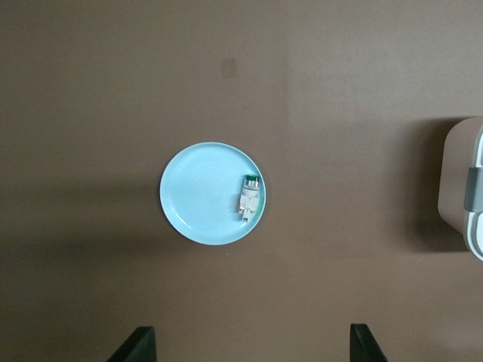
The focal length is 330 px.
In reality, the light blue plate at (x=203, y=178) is 18.5 cm wide.
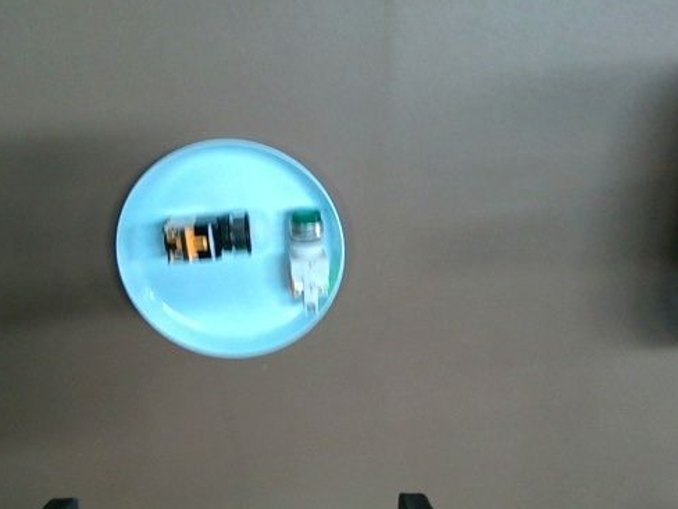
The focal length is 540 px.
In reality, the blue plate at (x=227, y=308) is 18.4 cm wide.
